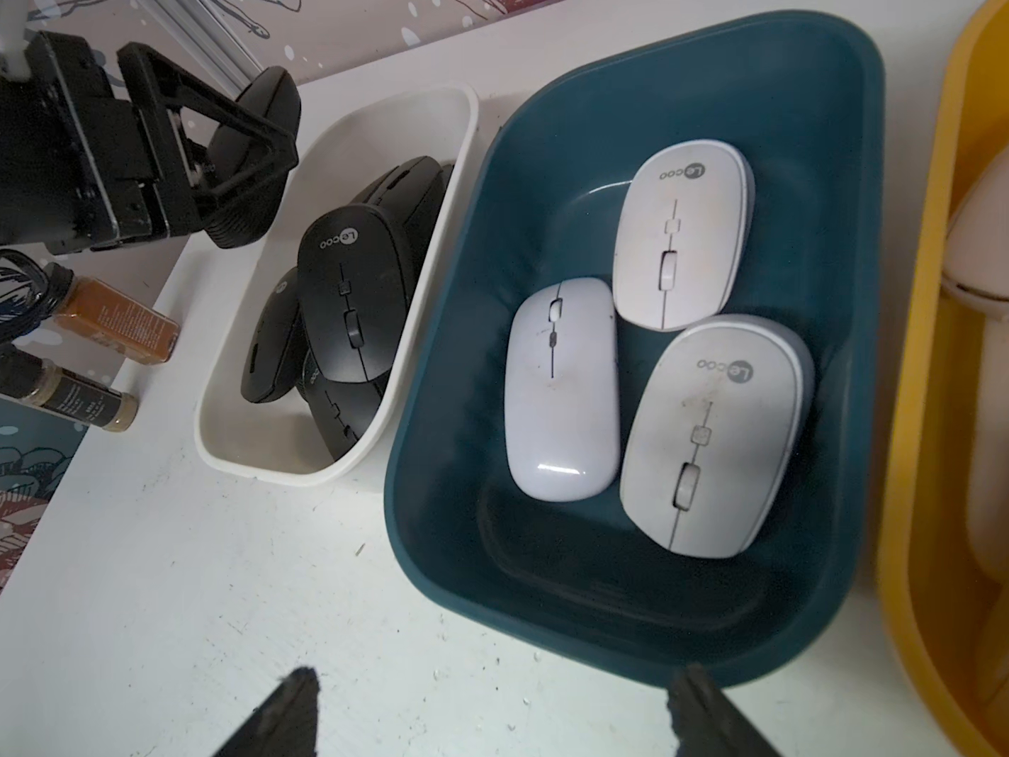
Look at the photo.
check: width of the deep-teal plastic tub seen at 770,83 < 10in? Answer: yes
